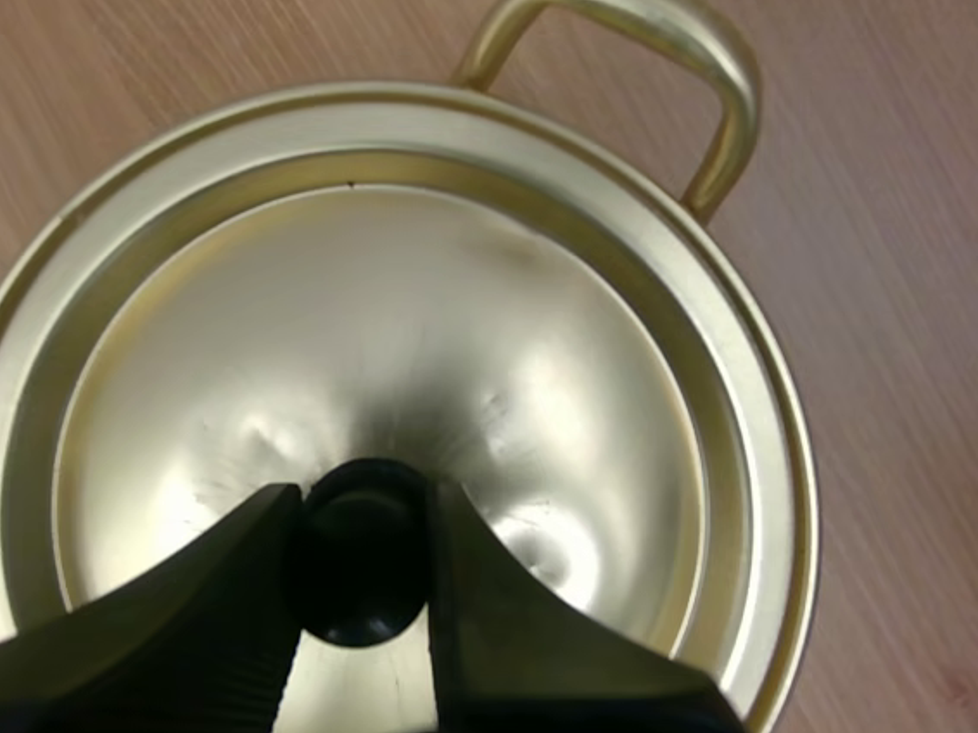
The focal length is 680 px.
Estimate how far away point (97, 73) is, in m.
0.20
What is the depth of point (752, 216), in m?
0.20
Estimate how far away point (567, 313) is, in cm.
13.4
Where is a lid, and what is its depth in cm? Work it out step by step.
Pixel: (339, 274)
Opposite edges: (10, 277), (783, 361)
Apparent size = √((783 - 10)² + (361 - 277)²) = 778 px
Real size ≈ 14.7 cm
Distance from the camera = focal length · real size / apparent size = 680 · 14.7 / 778 = 12.8 cm
